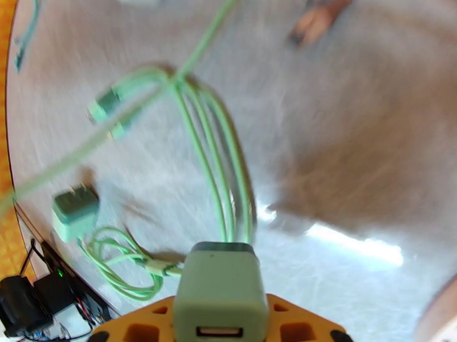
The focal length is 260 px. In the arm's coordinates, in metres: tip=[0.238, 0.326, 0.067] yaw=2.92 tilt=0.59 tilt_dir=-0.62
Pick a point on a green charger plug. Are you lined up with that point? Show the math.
Green charger plug: at (75, 208)
Where the gripper would land: (276, 236)
Error right in the image ≈ -0.164 m
Error up in the image ≈ -0.012 m (measured parallel to the ground, though from here the point appears above the landing spot)
Image right, in the arm's axes = (cos(yaw), sin(yaw)) = (cos(2.92), sin(2.92)) = (-0.976, 0.220)
Image up, in the arm's axes = (-sin(yaw), cos(yaw)) = (-0.220, -0.976)
Move = error right × image right + error up × image up = -0.164 × (-0.976, 0.220) + (-0.012) × (-0.220, -0.976) = (0.163, -0.024) m
Goal = tip + move = (0.238, 0.326) + (0.163, -0.024) = (0.401, 0.302) m
Distance to move = √(0.163² + (-0.024)²) = 0.165 m
Lined up (within 0.02 m)? 0.165 ≥ 0.02, so no
